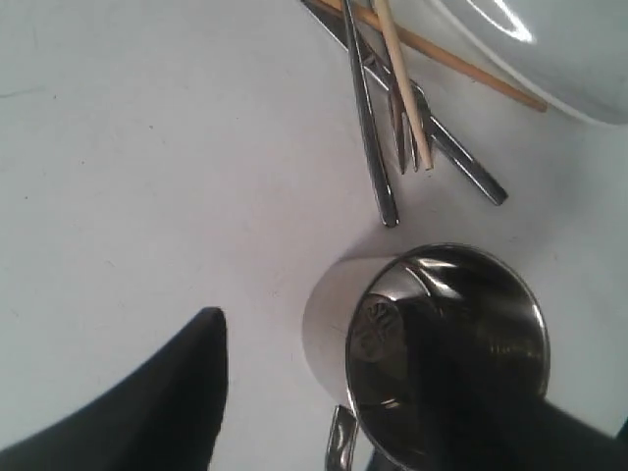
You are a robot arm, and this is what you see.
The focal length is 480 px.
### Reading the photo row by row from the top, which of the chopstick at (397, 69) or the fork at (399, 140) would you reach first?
the chopstick

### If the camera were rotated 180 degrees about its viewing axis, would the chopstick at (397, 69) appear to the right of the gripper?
no

